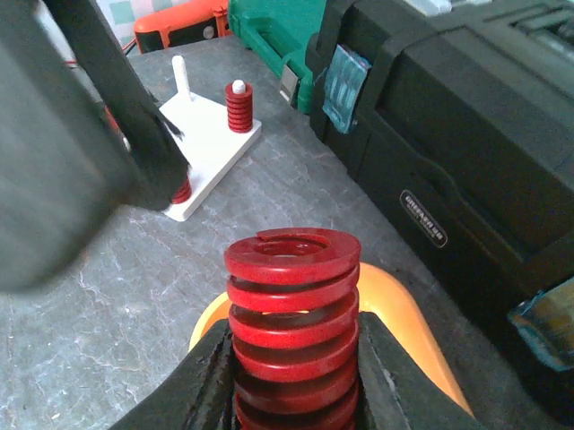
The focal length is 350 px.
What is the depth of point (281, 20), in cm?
48.0
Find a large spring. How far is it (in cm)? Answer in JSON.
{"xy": [291, 284], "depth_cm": 6.9}
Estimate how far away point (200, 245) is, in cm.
33.7
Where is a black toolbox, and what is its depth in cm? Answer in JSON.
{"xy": [459, 145], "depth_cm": 24.4}
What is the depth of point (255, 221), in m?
0.357
